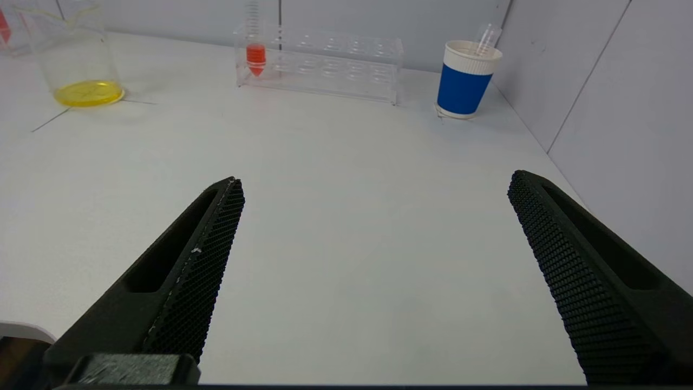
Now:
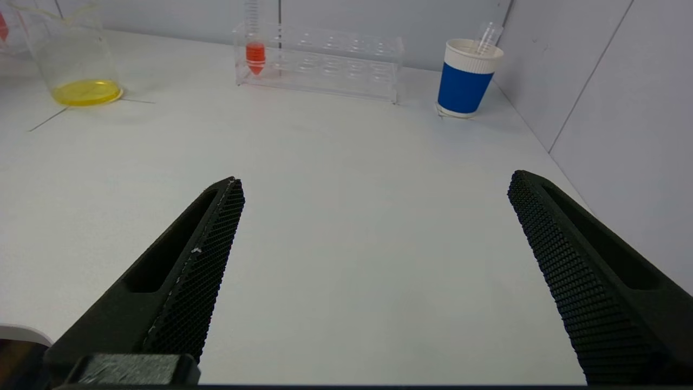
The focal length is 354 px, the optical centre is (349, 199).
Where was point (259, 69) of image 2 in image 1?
[259, 70]
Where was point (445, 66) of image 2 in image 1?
[444, 67]
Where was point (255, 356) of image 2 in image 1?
[255, 354]
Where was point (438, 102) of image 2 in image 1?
[438, 103]
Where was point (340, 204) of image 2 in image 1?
[340, 204]
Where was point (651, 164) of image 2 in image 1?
[647, 165]
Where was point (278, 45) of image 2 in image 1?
[278, 47]
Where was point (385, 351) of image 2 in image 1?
[385, 349]
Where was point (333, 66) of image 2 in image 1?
[333, 67]
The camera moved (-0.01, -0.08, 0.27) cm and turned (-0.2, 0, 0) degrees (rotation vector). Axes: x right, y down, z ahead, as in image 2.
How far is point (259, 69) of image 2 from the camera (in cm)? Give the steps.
Match in image 1: (259, 70)
Lens distortion: small
Corrected for the turn = (259, 70) rotated by (0.2, 0, 0) degrees = (259, 69)
Disparity in x = 259 - 259 = 0 px, too small to triangulate
Depth ~ 51.2 cm
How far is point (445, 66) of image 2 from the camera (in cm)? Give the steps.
Match in image 1: (444, 67)
Lens distortion: small
Corrected for the turn = (444, 67) rotated by (0.2, 0, 0) degrees = (444, 66)
Disparity in x = 444 - 445 = -1 px, too small to triangulate
Depth ~ 48.3 cm
